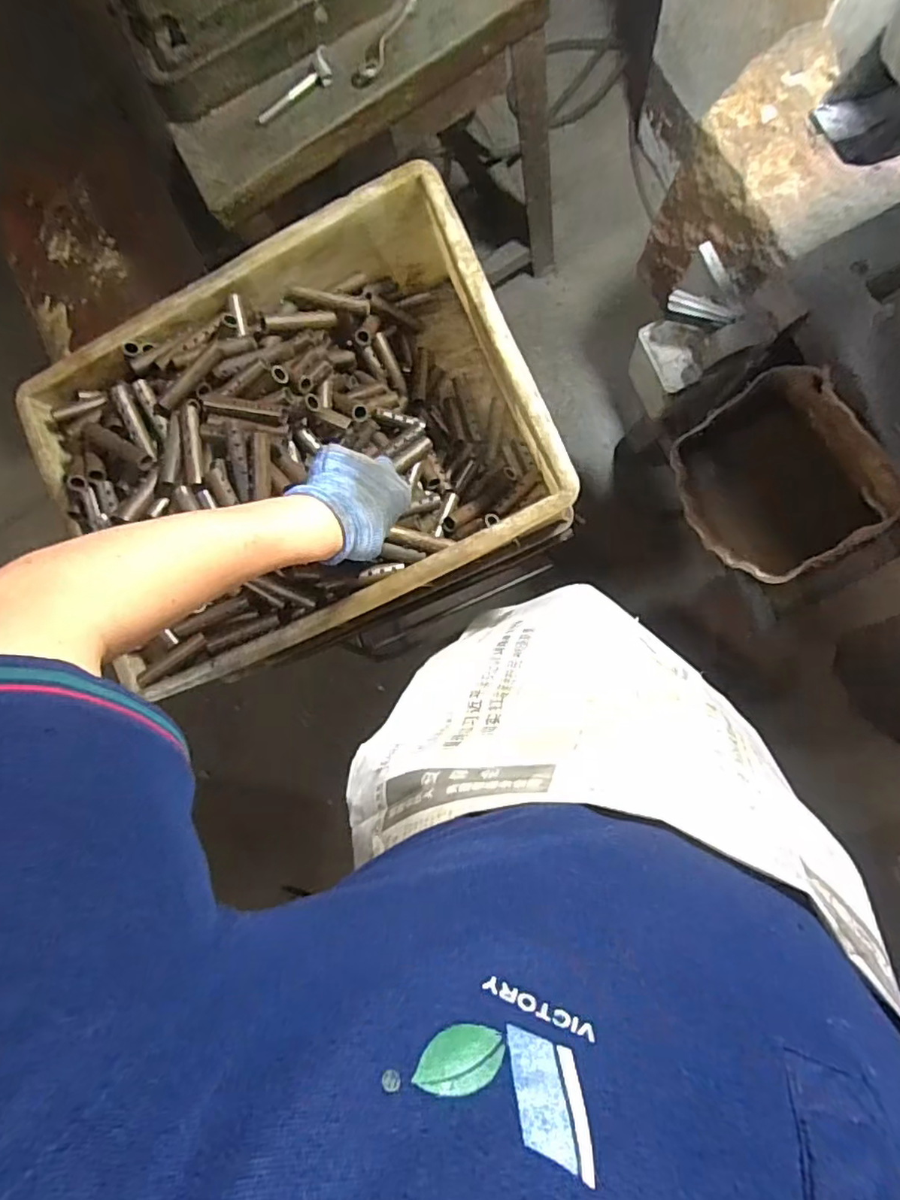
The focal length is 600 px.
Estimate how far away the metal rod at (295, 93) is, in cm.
76.2
